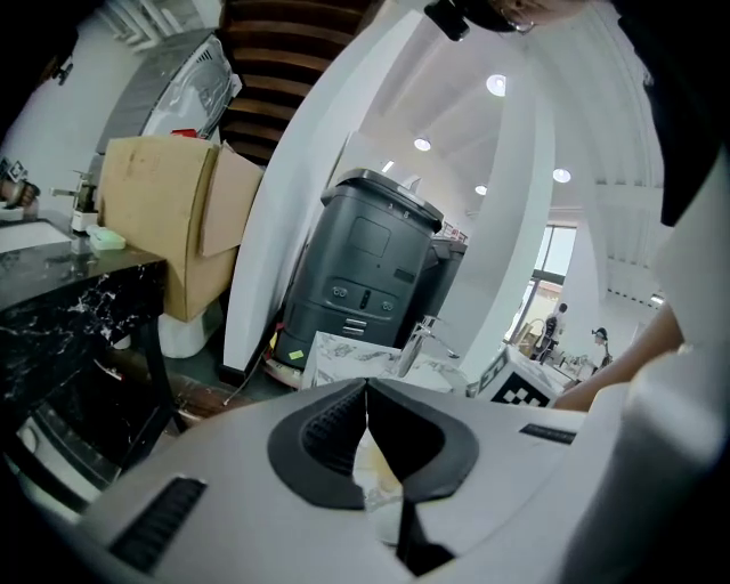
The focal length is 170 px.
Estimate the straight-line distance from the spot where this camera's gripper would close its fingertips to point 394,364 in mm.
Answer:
348

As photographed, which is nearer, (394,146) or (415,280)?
(415,280)

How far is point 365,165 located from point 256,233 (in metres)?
1.510

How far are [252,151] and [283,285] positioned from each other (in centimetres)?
185.7

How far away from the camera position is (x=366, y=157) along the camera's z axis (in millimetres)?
1465

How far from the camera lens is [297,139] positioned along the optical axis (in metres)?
0.436

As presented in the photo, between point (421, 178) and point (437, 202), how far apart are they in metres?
0.566

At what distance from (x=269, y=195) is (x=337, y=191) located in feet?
0.916

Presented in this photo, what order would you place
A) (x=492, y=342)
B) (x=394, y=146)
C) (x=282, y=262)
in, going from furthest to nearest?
(x=394, y=146)
(x=282, y=262)
(x=492, y=342)

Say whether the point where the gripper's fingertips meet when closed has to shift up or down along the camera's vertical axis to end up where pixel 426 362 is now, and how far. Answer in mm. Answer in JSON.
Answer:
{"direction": "down", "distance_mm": 154}

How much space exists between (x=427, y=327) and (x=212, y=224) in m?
0.568

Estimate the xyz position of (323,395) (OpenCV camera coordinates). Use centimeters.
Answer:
(-2.1, 5.3, 8.1)

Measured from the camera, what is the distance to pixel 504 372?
0.125m

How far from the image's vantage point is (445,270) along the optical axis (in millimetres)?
988

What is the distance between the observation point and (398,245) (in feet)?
2.338

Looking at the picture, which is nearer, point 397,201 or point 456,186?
point 397,201

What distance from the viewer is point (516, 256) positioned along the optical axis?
1.626 ft

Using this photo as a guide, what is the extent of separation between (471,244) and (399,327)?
1.710 feet

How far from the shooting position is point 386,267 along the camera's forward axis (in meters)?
0.724

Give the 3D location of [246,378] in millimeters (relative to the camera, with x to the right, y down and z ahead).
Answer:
(-509, 366, 622)

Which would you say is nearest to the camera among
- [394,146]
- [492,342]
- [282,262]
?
[492,342]

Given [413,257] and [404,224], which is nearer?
[404,224]

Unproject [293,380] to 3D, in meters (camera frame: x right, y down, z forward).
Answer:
(-0.324, 0.399, 0.715)

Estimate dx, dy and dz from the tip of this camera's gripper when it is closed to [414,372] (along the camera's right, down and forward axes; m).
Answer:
(0.136, 0.171, 0.347)

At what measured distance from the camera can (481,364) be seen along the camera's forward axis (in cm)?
60.9

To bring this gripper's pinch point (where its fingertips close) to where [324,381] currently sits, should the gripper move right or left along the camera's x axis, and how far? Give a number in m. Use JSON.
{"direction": "left", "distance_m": 0.070}

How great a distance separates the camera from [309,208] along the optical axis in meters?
1.047
